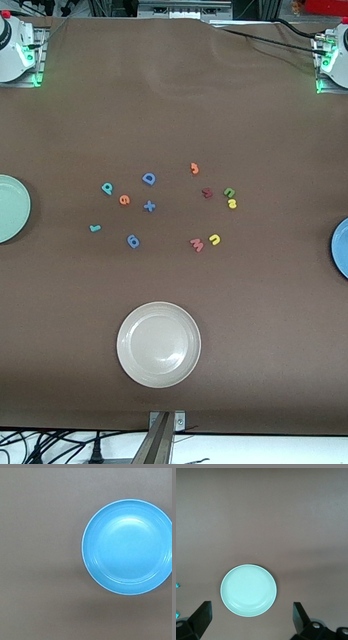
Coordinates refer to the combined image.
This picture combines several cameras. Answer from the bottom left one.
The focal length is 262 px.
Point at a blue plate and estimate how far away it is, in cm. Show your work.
Position in the image: (130, 547)
Endpoints: (95, 581), (164, 513)
Size in the image = √((164 − 95)² + (581 − 513)²) = 97 px
Actual size ≈ 19.7 cm
Depth = focal length × actual size ÷ size in the image = 262 × 19.7 ÷ 97 = 53.2 cm
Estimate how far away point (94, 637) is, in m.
0.59
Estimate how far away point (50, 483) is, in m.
0.54
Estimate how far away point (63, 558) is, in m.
0.56
